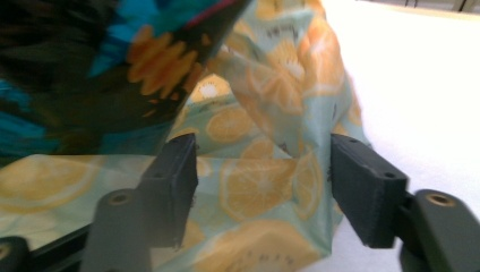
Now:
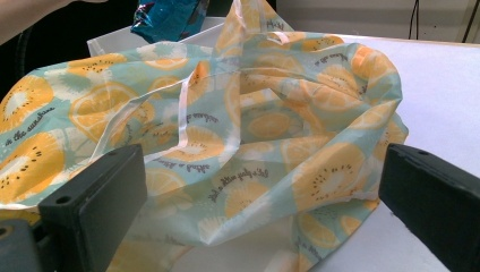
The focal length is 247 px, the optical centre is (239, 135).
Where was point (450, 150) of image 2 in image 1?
[421, 161]
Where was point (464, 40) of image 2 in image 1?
out of view
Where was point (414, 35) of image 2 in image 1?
out of view
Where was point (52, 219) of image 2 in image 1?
on the gripper
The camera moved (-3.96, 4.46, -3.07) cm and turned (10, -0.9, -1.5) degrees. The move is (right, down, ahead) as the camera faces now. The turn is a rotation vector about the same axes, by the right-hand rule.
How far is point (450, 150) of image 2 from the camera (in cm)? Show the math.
Same point in image 1: (421, 161)
Lens distortion: small
With the camera's turn undone = (421, 161) rotated by (-10, 0.9, 1.5) degrees = (433, 212)
Disparity in y = 212 - 150 = 62 px
Pixels from centre = 212 - 135 = 77 px
Depth = (focal length * move down - pixels from centre * move ahead) / disparity = (247 * 4.46 - 77 * (-3.07)) / 62 = (1101.62 - (-236.39)) / 62 = 1338.01 / 62 = 21.6 cm
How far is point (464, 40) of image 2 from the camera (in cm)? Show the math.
Same point in image 1: out of view, so can't triangulate
Estimated depth ≈ 117.5 cm
